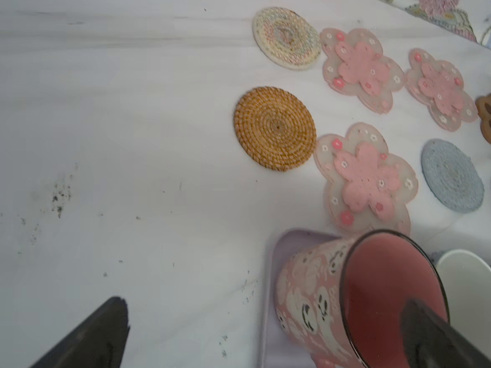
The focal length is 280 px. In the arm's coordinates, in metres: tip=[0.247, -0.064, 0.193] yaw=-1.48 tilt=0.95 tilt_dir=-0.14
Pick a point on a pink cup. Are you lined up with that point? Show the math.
Pink cup: at (384, 302)
Going straight down, the gripper lands at: (196, 308)
Offset right in the picture ≈ 0.147 m
Offset up in the picture ≈ 0.004 m
Picture right, in the arm's axes = (cos(yaw), sin(yaw)) = (cos(-1.48), sin(-1.48)) = (0.091, -0.996)
Picture up, in the arm's axes = (-sin(yaw), cos(yaw)) = (0.996, 0.091)
Move = offset right * picture right + offset up * picture up = 0.147 * (0.091, -0.996) + 0.004 * (0.996, 0.091) = (0.017, -0.146) m
New position = tip + move = (0.247, -0.064) + (0.017, -0.146) = (0.264, -0.210) m
Distance to move = sqrt(0.017^2 + (-0.146)^2) = 0.147 m
Lined up (within 0.02 m)? 0.147 >= 0.02, so no
